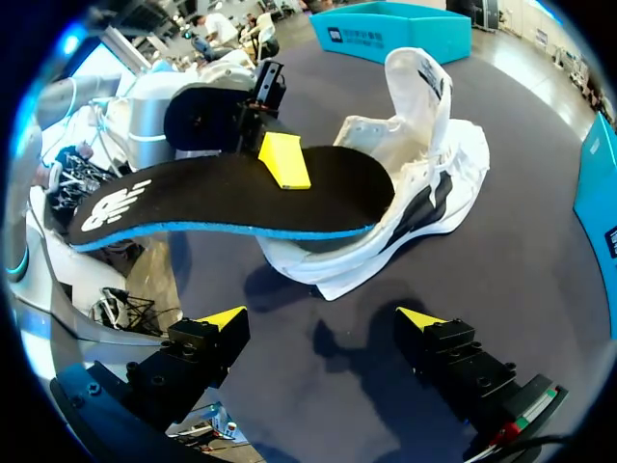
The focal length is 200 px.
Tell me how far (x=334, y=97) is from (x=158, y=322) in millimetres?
2177

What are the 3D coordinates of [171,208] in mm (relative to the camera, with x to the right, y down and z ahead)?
(-72, -14, 77)

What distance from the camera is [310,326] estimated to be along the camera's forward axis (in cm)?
21.6

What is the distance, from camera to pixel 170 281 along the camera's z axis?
4.657 feet

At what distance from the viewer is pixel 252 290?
9.97 inches

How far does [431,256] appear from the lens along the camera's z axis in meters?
0.199

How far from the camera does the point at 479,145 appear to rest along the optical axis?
0.529 feet

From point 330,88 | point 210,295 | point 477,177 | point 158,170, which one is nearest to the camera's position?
point 158,170

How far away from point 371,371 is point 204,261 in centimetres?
29.5

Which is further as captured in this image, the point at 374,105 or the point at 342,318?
the point at 374,105

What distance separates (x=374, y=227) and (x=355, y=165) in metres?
0.053

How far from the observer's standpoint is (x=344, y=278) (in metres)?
0.197

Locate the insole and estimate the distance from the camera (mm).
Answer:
[231, 199], 95 mm

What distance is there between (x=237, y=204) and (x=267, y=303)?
0.590ft

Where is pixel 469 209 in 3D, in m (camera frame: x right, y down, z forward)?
(0.168, -0.031, 0.187)

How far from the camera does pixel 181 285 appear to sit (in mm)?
303

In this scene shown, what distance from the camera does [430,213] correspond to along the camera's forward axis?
0.524 ft
